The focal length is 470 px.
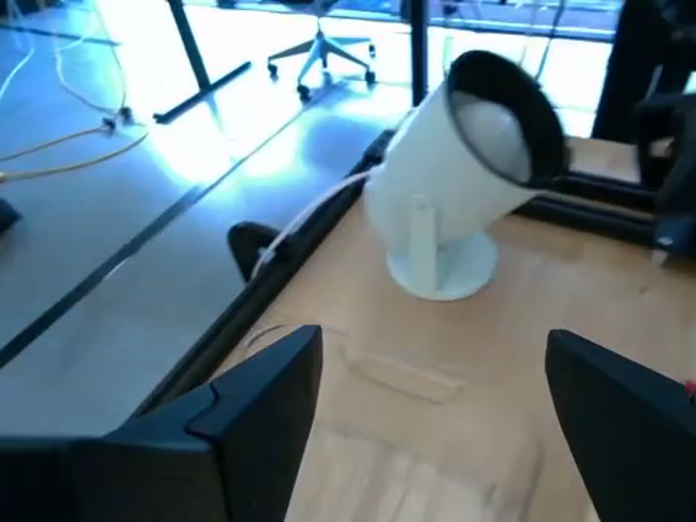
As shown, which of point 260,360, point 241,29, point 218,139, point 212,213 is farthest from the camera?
point 241,29

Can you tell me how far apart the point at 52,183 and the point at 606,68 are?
2337 millimetres

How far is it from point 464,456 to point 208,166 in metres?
2.12

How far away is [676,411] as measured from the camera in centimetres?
6.2

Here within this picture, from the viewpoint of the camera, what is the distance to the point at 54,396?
56.29 inches

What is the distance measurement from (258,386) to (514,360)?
12.98 inches

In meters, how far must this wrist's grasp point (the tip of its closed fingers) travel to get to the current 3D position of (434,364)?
0.28

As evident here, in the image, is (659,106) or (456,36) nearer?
(659,106)

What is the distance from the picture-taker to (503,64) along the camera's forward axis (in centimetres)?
32.7

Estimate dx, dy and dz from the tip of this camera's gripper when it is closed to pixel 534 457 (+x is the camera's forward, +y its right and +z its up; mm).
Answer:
(201, 108, -115)

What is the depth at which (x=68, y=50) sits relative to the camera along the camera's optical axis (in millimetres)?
3429

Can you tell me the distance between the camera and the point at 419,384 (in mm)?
362

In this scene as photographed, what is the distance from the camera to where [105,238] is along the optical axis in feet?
6.34

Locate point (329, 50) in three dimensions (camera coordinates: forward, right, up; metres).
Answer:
(2.685, -0.098, 1.196)

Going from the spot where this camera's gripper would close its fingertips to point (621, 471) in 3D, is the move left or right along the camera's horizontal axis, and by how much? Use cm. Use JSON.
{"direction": "right", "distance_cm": 2.5}

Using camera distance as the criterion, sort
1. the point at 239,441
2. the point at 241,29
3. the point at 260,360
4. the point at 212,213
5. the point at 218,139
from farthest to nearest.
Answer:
the point at 241,29 > the point at 218,139 > the point at 212,213 > the point at 260,360 > the point at 239,441

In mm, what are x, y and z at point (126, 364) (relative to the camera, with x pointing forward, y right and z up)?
(1477, -667, -316)

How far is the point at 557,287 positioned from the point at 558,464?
16.2cm

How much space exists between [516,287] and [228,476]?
39.1 centimetres

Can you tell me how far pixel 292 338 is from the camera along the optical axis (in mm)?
99

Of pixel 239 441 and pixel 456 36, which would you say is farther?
pixel 456 36

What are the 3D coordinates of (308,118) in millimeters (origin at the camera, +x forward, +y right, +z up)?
(2449, -200, 734)

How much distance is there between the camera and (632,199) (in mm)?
453

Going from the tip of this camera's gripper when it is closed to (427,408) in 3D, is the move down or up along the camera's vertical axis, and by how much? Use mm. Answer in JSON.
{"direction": "down", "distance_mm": 90}

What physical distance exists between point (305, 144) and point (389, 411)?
2.06 m

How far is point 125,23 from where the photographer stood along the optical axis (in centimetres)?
370.6

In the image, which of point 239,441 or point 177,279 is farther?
point 177,279
